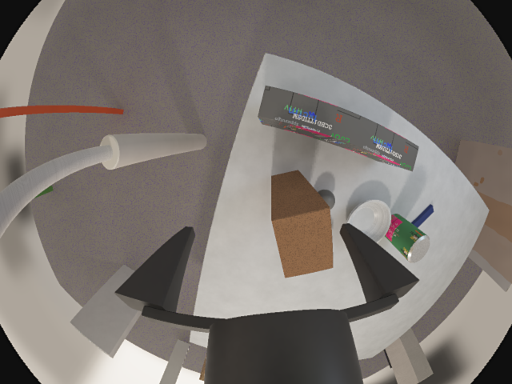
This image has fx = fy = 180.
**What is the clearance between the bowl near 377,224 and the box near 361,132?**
7.5 cm

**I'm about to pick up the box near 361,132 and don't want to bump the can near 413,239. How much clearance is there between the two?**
14.0 cm

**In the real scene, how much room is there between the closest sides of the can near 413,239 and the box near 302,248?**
21.3 cm

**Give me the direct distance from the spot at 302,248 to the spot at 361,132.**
16.7 cm

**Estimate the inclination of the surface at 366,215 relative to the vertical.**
90 degrees

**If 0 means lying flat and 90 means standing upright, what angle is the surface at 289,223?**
0 degrees

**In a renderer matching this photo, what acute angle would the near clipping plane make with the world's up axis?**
73 degrees

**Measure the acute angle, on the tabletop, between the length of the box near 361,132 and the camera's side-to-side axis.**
13 degrees

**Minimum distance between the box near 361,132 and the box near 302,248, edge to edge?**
6.7 cm

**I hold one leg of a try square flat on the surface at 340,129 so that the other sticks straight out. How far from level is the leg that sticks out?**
90 degrees

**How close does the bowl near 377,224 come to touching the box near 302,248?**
9.1 cm

